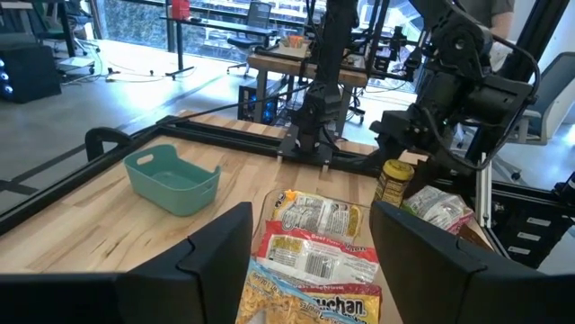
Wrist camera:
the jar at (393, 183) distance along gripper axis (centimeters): 35.1
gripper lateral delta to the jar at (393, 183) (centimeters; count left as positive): -16.2
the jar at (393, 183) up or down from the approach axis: down
